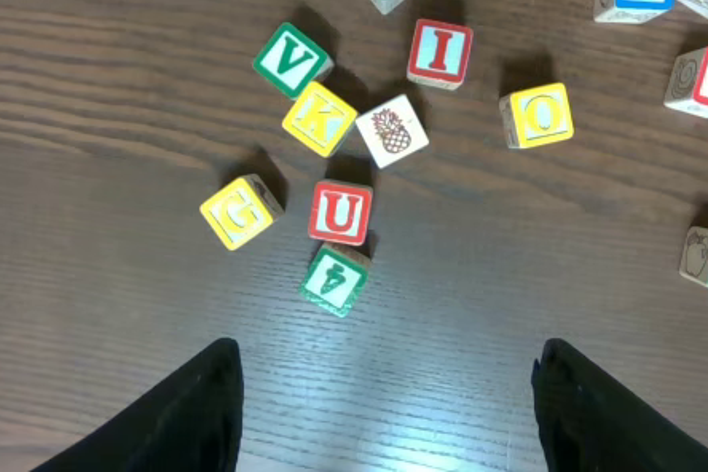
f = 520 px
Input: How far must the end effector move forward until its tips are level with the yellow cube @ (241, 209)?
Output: Still 17.4 cm.
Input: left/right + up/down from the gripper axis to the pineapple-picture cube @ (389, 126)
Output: Go 0.3 cm right and 2.1 cm down.
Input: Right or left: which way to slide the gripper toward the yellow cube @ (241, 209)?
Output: Should be left.
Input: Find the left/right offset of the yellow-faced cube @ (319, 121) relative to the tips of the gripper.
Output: From here, 3.4 cm left.
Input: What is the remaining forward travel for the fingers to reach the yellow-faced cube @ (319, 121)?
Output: The yellow-faced cube @ (319, 121): 19.1 cm.
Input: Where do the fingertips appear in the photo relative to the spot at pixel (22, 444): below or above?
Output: In the photo, the fingertips are above the spot at pixel (22, 444).
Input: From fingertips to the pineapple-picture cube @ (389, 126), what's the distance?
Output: 19.0 cm.
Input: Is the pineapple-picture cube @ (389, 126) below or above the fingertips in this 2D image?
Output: In the 2D image, the pineapple-picture cube @ (389, 126) is above the fingertips.
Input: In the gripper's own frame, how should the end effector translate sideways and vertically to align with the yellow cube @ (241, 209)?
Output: It's 7.7 cm left and 6.2 cm down.
